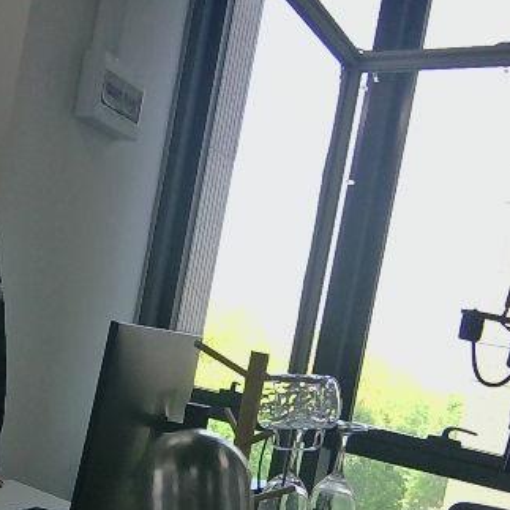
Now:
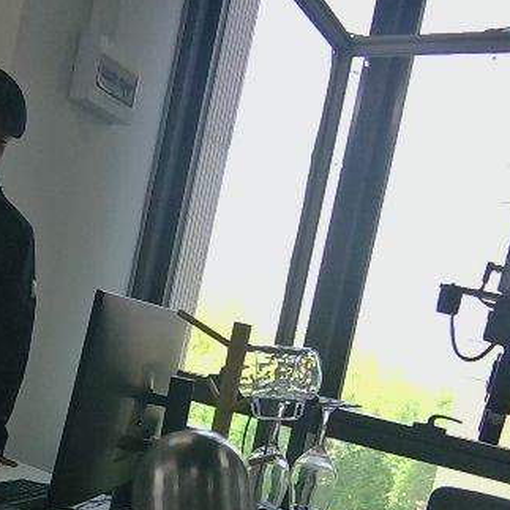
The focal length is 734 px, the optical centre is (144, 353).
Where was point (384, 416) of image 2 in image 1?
[395, 425]
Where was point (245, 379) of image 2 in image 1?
[263, 409]
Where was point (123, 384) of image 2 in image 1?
[138, 412]
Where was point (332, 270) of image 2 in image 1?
[341, 283]
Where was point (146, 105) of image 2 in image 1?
[151, 119]
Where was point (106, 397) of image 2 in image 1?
[121, 426]
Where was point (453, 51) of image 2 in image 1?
[464, 69]
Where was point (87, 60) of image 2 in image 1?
[92, 78]
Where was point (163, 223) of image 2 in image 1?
[170, 238]
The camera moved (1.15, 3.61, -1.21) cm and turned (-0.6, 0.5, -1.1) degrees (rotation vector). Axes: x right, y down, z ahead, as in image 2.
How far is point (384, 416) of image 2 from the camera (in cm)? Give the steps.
Same point in image 1: (395, 425)
Lens distortion: small
Without the rotation = (395, 425) rotated by (0.6, -0.5, 1.1) degrees = (386, 422)
Parallax in y = 422 - 416 = 6 px, too small to triangulate
Estimated depth ≈ 278.9 cm
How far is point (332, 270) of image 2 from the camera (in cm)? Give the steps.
Same point in image 1: (341, 283)
Lens distortion: small
Without the rotation = (341, 283) rotated by (0.6, -0.5, 1.1) degrees = (336, 279)
Parallax in y = 279 - 270 = 9 px, too small to triangulate
Estimated depth ≈ 286.7 cm
